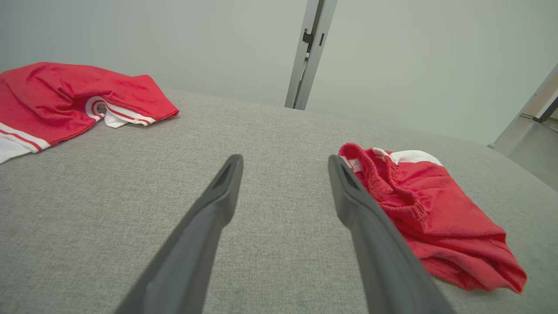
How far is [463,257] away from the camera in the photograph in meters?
0.184

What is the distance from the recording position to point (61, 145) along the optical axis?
0.758ft

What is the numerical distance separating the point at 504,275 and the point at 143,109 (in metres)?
0.450

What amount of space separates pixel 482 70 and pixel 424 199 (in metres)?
0.862

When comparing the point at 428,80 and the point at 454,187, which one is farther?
the point at 428,80

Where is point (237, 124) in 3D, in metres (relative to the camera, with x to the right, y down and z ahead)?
(-0.066, -0.043, 0.339)

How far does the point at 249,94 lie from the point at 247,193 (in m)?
0.554

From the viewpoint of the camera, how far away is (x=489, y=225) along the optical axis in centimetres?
20.5

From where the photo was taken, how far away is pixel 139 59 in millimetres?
629

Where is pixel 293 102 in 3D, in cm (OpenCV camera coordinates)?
(5.1, -17.4, 75.9)

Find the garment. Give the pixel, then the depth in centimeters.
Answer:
[431,214], 20.9 centimeters

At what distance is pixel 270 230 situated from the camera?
200 mm

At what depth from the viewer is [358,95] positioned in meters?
0.759

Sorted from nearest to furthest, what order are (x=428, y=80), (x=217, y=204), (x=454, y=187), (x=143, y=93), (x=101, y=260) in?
(x=217, y=204) → (x=101, y=260) → (x=454, y=187) → (x=143, y=93) → (x=428, y=80)

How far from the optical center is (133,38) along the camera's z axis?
23.40 inches

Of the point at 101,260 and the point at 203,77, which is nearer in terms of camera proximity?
the point at 101,260

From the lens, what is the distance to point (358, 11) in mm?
608

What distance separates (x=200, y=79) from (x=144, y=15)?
0.219 metres
